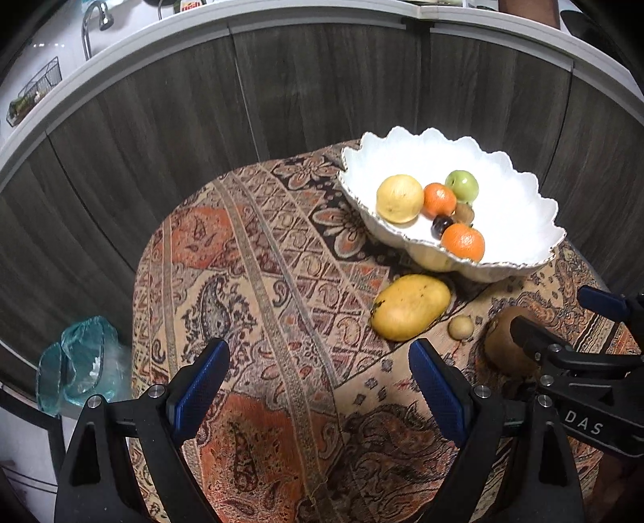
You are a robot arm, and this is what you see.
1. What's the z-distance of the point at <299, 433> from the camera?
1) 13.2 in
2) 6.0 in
2)
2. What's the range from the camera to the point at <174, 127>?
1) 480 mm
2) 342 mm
2)
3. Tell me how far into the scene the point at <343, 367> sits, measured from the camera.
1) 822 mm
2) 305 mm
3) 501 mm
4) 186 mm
4)
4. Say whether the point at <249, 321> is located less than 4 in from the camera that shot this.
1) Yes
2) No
2)
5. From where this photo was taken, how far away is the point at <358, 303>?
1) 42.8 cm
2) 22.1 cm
2)
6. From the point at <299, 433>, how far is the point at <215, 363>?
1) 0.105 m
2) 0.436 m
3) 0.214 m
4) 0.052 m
1)
